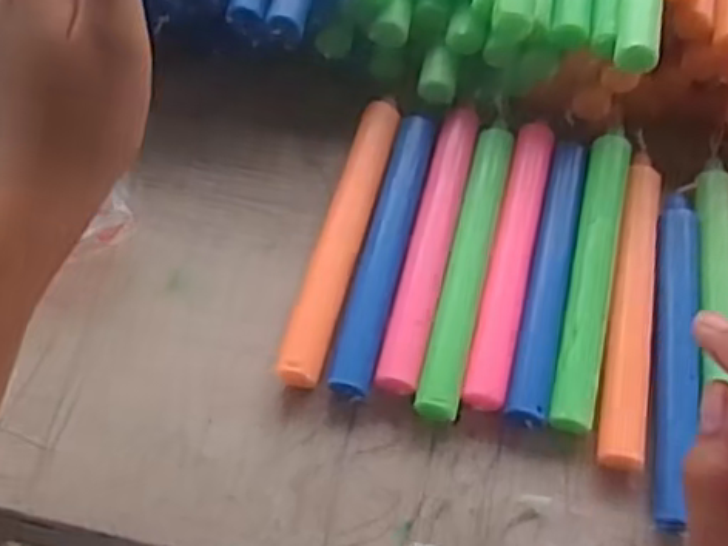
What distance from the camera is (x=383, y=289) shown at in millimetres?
430

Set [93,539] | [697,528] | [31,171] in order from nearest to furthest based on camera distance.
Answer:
[697,528], [31,171], [93,539]

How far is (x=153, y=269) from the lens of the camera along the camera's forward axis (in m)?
0.442

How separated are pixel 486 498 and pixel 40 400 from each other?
7.95 inches

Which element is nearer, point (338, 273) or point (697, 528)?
point (697, 528)

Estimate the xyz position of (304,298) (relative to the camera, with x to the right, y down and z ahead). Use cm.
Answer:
(-2.8, 1.2, 42.5)

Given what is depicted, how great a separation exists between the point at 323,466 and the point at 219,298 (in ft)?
0.314

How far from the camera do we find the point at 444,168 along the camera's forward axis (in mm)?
463

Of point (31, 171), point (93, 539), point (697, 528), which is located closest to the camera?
point (697, 528)

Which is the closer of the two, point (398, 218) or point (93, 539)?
point (93, 539)

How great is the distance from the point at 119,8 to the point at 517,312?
22.1cm

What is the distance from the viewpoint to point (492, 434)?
412mm

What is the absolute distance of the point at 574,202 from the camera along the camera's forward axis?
45.5 cm

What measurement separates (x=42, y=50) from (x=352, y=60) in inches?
8.78

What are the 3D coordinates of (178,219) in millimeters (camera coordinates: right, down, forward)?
(-92, -26, 455)

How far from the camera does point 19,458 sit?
1.303 feet

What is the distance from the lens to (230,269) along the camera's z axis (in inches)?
17.50

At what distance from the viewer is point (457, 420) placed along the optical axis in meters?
0.412

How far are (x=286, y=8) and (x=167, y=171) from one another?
0.103 m

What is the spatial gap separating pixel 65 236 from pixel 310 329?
127 millimetres

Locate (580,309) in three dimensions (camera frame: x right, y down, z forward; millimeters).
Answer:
(100, 17, 426)

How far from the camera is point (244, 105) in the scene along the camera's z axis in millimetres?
503
